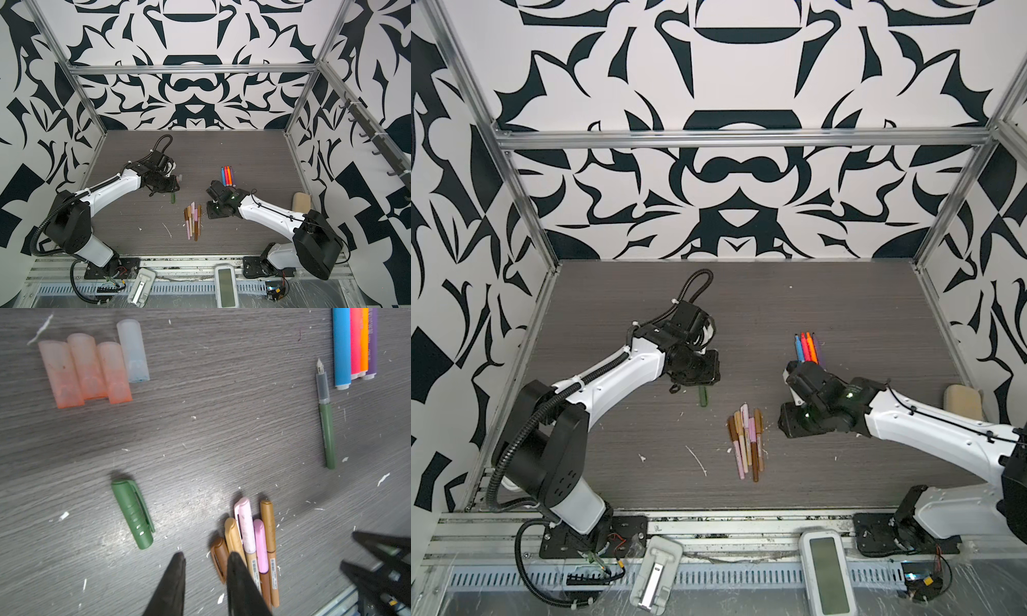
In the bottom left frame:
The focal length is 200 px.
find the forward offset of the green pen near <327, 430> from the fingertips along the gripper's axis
Around 6.3 inches to go.
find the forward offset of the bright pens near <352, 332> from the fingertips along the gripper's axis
Around 7.4 inches to go.
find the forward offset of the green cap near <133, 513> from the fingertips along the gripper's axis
Around 2.2 inches to go.
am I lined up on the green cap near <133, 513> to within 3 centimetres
No.
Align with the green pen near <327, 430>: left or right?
My answer: right.
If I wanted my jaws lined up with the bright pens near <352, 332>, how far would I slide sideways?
Close to 6.6 inches to the right.
